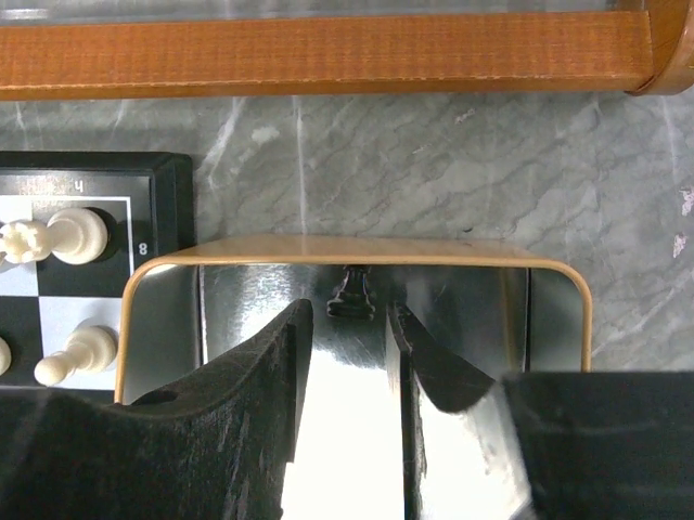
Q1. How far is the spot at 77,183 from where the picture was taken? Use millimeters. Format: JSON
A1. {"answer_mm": 151}

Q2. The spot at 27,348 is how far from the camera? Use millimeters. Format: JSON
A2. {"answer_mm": 160}

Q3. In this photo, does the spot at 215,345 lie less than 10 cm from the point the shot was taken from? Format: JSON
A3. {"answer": false}

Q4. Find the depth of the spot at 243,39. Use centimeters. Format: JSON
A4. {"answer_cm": 13.4}

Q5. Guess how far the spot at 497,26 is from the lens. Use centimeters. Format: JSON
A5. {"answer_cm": 12.7}

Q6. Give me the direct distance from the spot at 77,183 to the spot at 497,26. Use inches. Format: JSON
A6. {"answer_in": 5.3}

